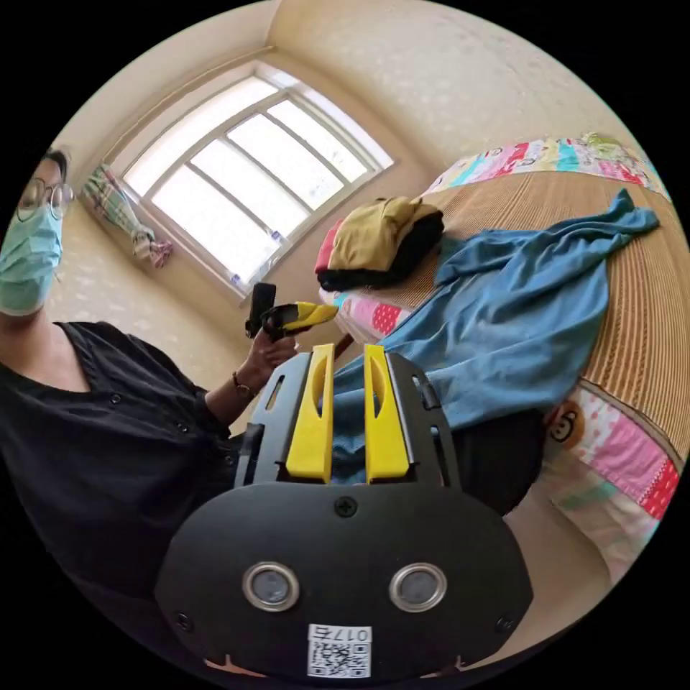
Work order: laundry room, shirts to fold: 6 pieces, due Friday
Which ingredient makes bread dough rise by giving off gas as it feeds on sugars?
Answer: Yeast
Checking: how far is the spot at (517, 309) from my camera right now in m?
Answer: The spot at (517, 309) sits about 0.23 m away.
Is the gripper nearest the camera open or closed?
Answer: It is open.
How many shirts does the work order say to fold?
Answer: The work order says to fold 6 pieces.
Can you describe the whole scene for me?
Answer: A wide fisheye view shows a person in a black top, glasses and a face mask holding a yellow and black hand-held tool beside a bed. A blue garment is spread out on the bed near a stack of folded clothes, and a bright window is set in the wall behind. A black gripper with yellow fingers fills the lower middle of the view.
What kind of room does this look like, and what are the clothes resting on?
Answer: It looks like a bedroom, with the clothes on a bed covered by a brown woven mat.
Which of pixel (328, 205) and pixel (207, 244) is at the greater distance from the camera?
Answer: The more distant is pixel (328, 205).
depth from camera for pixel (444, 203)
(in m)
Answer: Approximately 0.73 m.
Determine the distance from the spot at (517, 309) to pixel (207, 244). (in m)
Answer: Straight line: 1.98 m.
